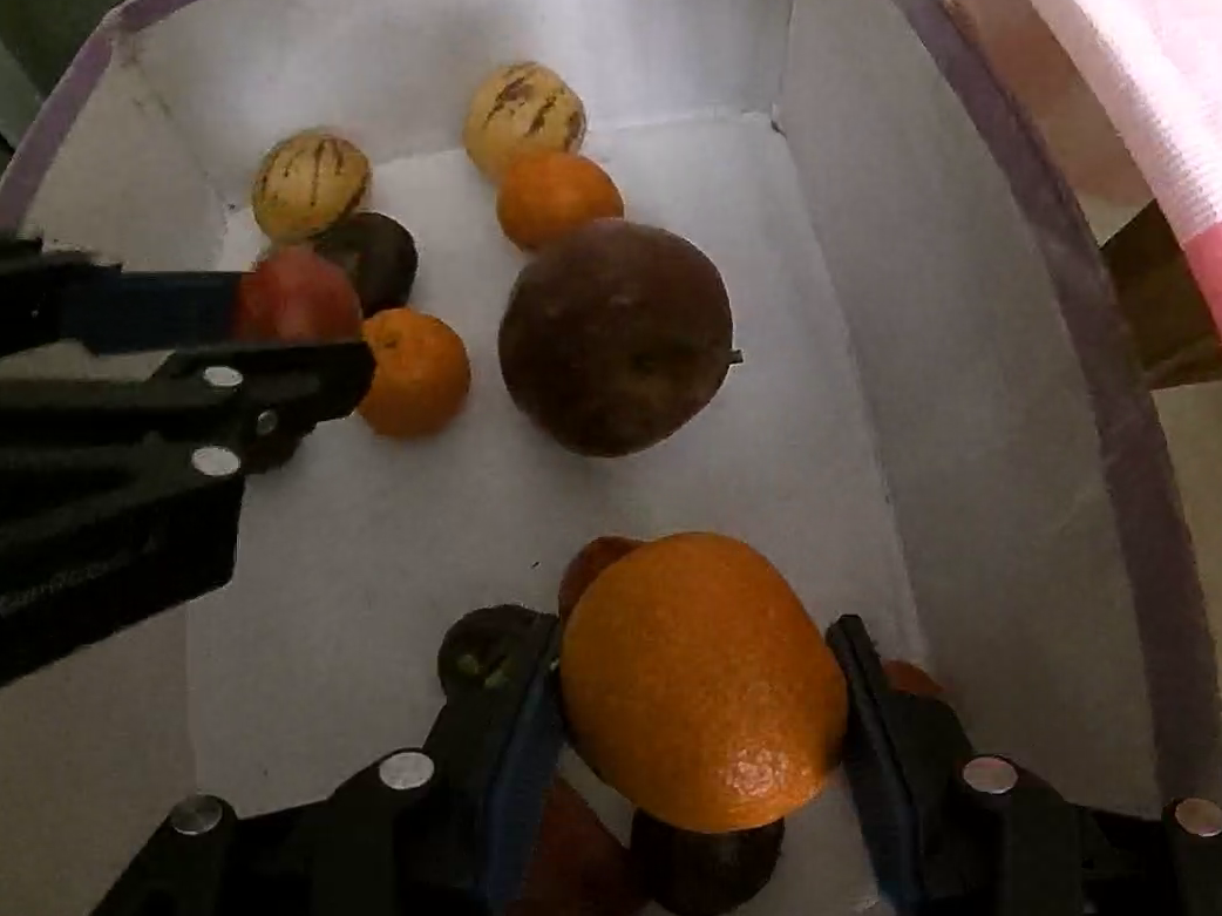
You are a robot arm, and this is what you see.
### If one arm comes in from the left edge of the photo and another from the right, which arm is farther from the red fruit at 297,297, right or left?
Right.

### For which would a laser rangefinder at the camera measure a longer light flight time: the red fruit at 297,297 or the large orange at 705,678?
The red fruit.

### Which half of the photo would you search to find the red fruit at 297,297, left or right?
Left.

